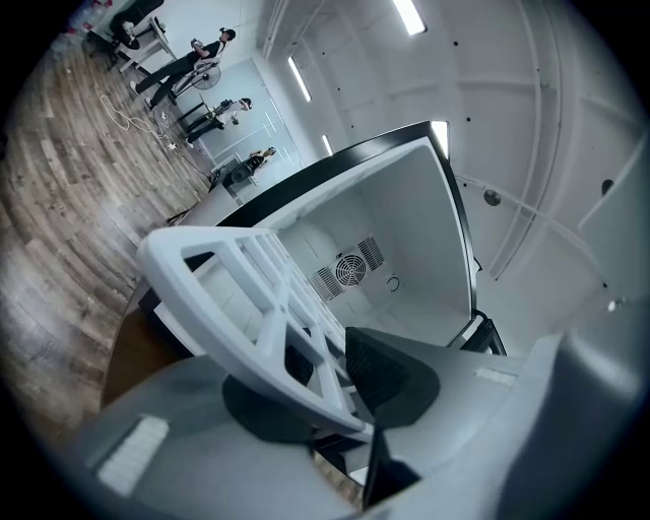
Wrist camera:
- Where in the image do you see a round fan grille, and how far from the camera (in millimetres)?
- column 351, row 270, 391 millimeters
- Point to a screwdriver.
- No screwdriver in this image.
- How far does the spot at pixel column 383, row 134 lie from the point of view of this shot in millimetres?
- 140 millimeters.
